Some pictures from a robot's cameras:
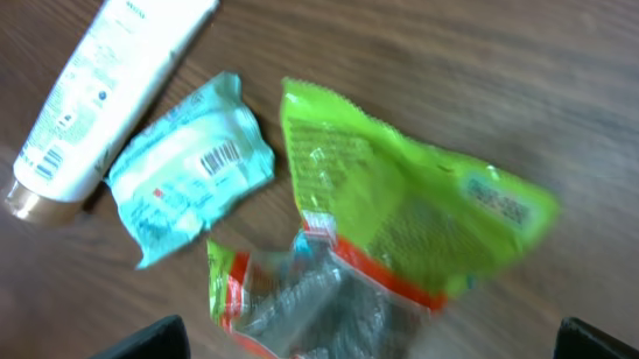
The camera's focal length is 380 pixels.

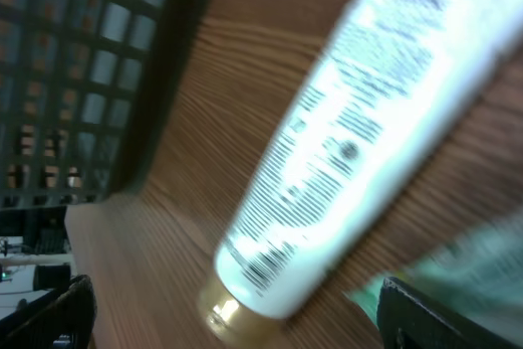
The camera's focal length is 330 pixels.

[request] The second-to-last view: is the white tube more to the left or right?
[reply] left
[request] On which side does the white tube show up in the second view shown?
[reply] right
